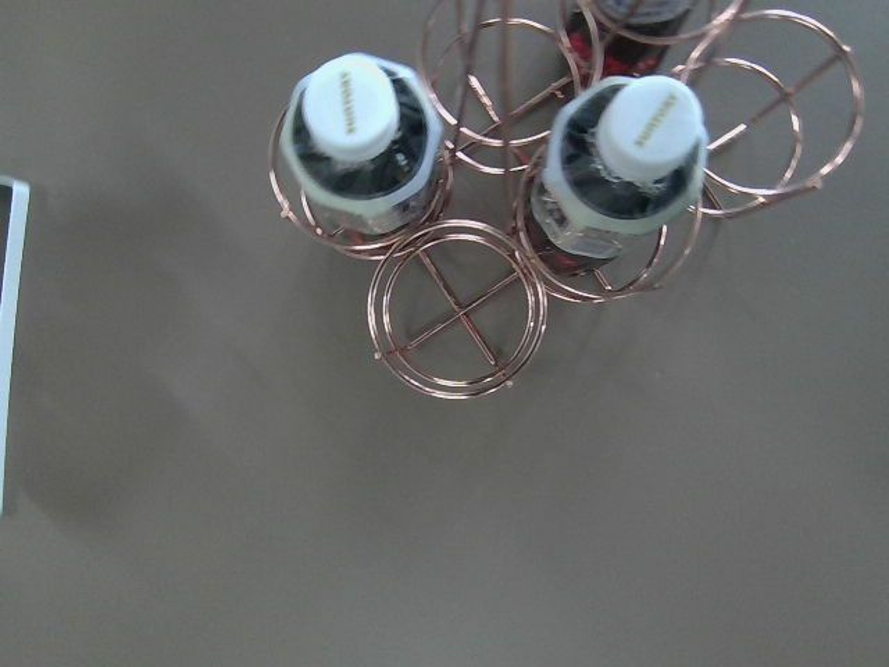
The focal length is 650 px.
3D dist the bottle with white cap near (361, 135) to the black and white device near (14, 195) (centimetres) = 29.5
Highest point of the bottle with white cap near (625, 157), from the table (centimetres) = 17.3
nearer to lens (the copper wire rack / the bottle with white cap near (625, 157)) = bottle with white cap
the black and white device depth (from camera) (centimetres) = 41.6
